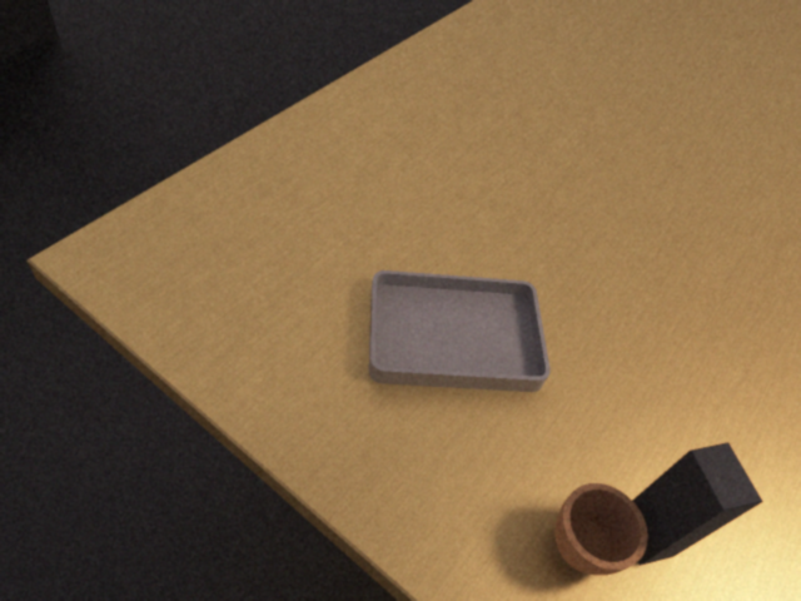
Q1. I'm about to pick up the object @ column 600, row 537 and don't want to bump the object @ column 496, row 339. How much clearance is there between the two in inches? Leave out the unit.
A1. 4.0

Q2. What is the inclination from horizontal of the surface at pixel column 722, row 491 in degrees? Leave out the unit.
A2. 1

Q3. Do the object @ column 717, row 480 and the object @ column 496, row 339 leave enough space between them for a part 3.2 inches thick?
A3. Yes

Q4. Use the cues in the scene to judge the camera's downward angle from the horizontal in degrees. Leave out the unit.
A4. 52

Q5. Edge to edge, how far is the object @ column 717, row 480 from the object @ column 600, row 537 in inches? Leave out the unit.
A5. 0.3

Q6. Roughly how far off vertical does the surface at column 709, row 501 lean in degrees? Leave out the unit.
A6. 1

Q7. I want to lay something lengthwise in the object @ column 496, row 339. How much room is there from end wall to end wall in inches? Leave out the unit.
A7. 5.8

